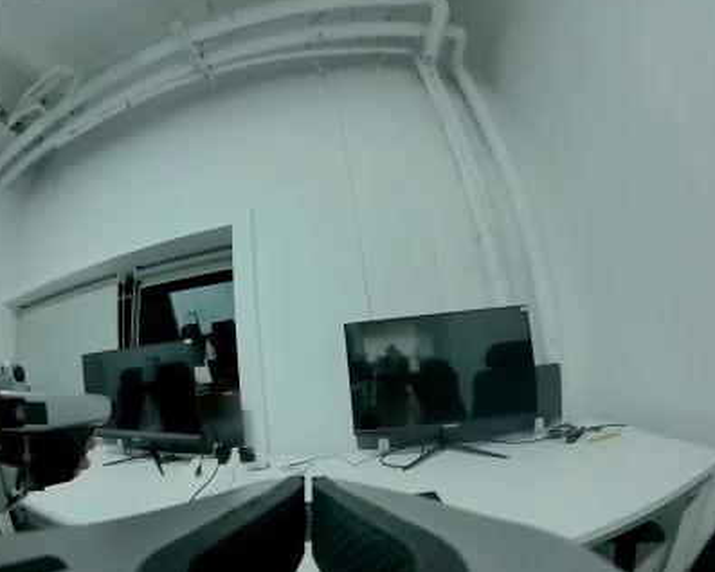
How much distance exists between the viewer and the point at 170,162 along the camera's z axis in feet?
4.568

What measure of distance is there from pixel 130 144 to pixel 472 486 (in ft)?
8.541

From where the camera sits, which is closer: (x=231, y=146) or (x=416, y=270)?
(x=416, y=270)

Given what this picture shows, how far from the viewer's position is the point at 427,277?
3.931 feet

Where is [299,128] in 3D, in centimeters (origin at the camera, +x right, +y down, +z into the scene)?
(-28.8, -88.5, 143.8)

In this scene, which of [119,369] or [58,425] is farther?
[119,369]

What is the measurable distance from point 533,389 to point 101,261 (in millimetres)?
2184

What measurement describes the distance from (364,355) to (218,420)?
25.13 inches

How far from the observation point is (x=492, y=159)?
137.4 centimetres

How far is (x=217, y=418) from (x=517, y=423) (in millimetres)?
1172

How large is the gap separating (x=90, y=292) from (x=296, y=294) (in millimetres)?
1483

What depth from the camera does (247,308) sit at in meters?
1.114

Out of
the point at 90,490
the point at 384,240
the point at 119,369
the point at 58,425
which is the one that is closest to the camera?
the point at 58,425

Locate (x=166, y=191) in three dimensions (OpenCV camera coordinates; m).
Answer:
(-1.052, -0.593, 1.323)

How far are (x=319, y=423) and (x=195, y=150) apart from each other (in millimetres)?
1663

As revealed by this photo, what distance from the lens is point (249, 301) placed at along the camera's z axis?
112.5 cm

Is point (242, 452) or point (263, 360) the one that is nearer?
point (242, 452)

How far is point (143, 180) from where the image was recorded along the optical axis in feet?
4.463

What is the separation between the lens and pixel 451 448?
33.02 inches

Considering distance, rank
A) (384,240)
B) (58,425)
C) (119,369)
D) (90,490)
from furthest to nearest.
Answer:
1. (384,240)
2. (119,369)
3. (90,490)
4. (58,425)

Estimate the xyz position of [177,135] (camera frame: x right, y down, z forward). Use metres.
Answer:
(-1.095, -1.032, 1.466)

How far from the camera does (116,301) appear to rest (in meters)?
1.279

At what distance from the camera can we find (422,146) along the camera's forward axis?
4.636ft
